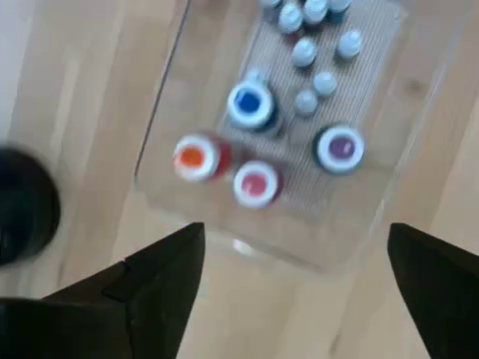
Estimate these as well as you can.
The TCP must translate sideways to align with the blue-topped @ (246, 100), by 18 mm left.
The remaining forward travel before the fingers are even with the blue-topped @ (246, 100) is 109 mm.
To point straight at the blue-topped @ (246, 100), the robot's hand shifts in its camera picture up.
